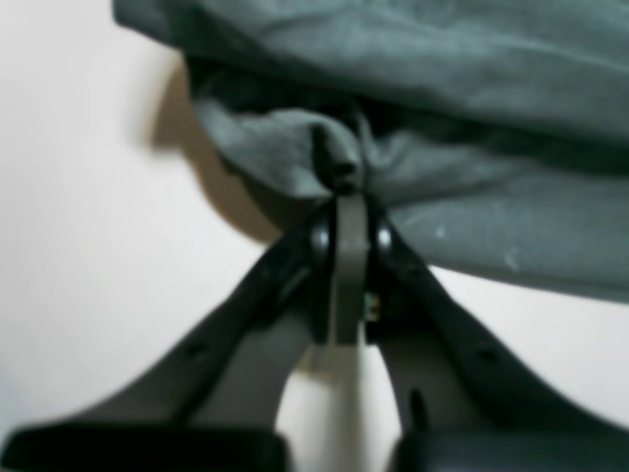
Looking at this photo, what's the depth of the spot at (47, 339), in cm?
Somewhere near 12.3 centimeters.
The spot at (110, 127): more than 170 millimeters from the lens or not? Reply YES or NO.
NO
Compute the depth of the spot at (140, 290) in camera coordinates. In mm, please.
It's roughly 122 millimeters from the lens.
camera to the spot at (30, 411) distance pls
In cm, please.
That's 12.3 centimeters.
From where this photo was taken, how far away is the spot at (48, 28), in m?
Close to 0.127 meters.
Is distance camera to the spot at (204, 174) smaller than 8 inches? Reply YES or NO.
YES
